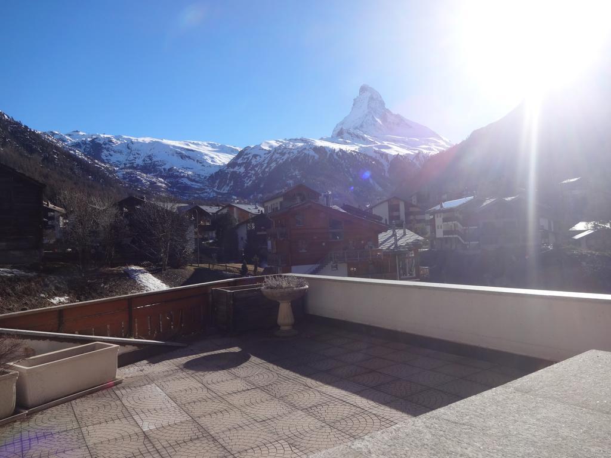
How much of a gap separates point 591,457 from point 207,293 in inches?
259

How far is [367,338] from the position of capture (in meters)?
6.24

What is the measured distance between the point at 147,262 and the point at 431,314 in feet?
90.0

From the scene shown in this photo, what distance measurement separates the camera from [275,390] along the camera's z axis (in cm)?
428

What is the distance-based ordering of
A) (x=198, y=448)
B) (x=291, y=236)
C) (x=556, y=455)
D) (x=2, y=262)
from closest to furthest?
(x=556, y=455)
(x=198, y=448)
(x=2, y=262)
(x=291, y=236)

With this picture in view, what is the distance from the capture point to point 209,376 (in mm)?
4836

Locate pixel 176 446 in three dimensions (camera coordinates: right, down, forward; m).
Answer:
(-0.95, 1.59, 3.12)

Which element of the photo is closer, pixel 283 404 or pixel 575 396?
pixel 575 396

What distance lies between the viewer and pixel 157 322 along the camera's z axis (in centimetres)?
679

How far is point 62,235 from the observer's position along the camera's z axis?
2908 cm

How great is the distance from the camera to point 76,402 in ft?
13.4

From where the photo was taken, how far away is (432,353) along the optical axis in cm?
526

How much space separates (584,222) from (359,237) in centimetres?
2852

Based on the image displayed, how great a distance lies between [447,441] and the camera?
1918 millimetres

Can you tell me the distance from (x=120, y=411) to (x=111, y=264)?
2534 centimetres

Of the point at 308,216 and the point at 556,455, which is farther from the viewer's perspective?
the point at 308,216

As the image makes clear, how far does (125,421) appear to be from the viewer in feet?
11.8

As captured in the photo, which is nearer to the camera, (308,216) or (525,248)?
(308,216)

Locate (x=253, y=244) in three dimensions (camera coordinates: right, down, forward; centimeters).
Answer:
(-549, 166, 4478)

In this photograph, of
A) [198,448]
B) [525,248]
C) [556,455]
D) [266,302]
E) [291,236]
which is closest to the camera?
[556,455]

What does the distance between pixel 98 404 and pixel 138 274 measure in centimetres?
2189

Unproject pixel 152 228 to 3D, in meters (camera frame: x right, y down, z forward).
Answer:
(-10.56, -0.02, 29.38)

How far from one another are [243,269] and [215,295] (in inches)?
920
